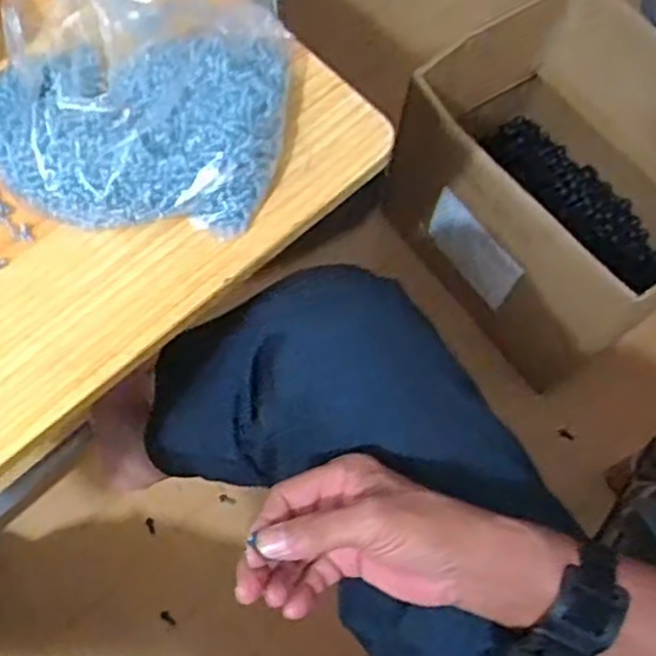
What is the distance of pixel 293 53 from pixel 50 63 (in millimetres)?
166

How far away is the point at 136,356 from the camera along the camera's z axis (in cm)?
45.5

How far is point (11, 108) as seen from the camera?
1.599 ft

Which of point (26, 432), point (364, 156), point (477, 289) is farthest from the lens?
point (477, 289)

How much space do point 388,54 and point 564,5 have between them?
384mm

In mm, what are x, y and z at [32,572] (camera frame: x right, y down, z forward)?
(-367, 304, 894)

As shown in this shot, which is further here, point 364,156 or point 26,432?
point 364,156

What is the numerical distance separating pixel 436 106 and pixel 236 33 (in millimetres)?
403

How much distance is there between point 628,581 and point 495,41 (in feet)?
2.341

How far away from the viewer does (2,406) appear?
0.436 metres

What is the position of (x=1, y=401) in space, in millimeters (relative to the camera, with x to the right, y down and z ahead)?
(-195, 44, 437)

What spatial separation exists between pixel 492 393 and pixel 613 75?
443 mm

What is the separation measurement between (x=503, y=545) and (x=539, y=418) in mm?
705

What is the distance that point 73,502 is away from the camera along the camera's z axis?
2.995ft

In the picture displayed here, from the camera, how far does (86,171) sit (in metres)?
0.465

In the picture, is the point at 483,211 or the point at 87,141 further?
the point at 483,211

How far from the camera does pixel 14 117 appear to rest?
1.593 feet

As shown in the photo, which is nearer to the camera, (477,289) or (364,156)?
(364,156)

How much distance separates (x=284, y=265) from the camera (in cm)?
121.8

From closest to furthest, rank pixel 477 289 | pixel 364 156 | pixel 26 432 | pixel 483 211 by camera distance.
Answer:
pixel 26 432
pixel 364 156
pixel 483 211
pixel 477 289

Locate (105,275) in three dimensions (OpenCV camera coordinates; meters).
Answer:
(-0.143, -0.032, 0.477)

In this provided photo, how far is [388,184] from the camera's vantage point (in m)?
1.072

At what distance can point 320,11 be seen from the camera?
1330 millimetres
